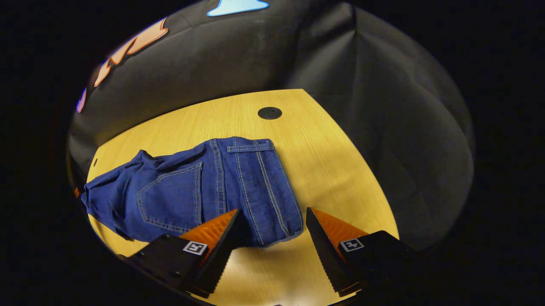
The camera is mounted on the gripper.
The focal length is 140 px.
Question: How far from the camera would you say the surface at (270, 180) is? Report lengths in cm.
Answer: Approximately 16.8 centimetres.

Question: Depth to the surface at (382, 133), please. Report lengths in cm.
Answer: Approximately 44.6 centimetres.

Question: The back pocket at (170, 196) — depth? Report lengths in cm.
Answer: Approximately 15.5 centimetres.

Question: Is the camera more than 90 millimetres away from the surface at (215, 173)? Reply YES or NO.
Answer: YES.

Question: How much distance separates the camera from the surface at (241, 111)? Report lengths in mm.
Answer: Approximately 327 millimetres.

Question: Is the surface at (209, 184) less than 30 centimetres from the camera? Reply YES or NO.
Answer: YES.

